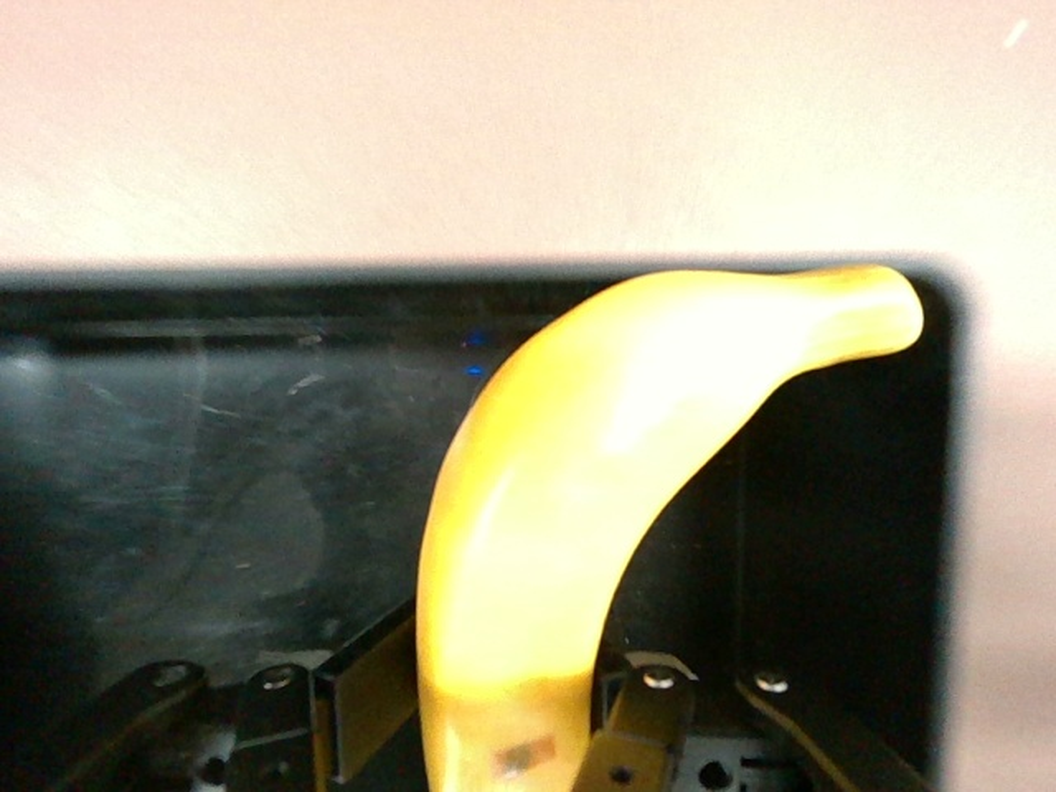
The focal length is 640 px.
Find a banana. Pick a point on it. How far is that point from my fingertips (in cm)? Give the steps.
Where the fingertips would meet: at (493, 644), depth ≈ 16.4 cm
Banana: at (593, 477), depth ≈ 10.1 cm
Ahead = object depth - fingertip depth = 10.1 - 16.4 = -6.3 cm
Right of the fingertips ≈ 2.0 cm
Down from the fingertips ≈ -5.0 cm
Distance = sqrt(ahead^2 + right^2 + down^2) = sqrt((-6.3)^2 + 2.0^2 + (-5.0)^2) = 8.3 cm
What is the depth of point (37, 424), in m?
0.21
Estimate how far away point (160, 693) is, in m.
0.10
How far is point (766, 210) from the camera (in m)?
0.22
